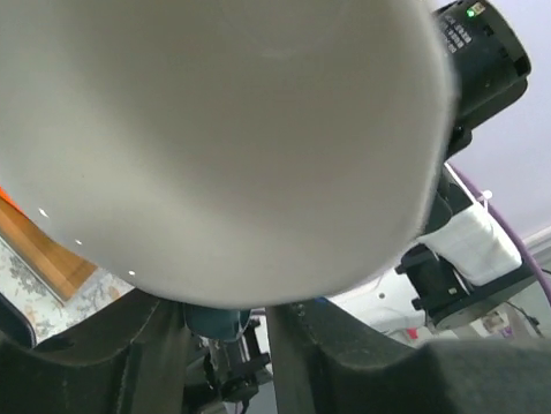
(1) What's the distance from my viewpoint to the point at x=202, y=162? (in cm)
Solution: About 10.3 centimeters
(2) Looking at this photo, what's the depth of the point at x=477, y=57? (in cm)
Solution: About 24.8 centimeters
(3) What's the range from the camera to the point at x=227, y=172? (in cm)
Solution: About 10.4 centimeters
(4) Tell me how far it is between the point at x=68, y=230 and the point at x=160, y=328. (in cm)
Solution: About 2.7 centimeters
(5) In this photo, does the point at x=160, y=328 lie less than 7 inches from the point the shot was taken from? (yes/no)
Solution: Yes
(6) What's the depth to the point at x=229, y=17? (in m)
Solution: About 0.095 meters
